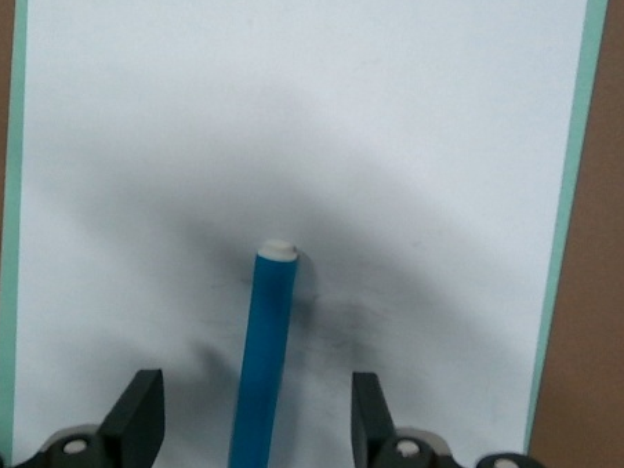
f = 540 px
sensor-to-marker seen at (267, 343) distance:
20.4 centimeters
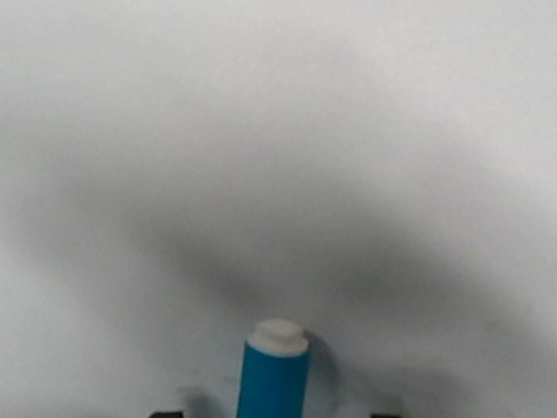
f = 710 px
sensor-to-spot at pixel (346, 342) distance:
18.1 centimeters
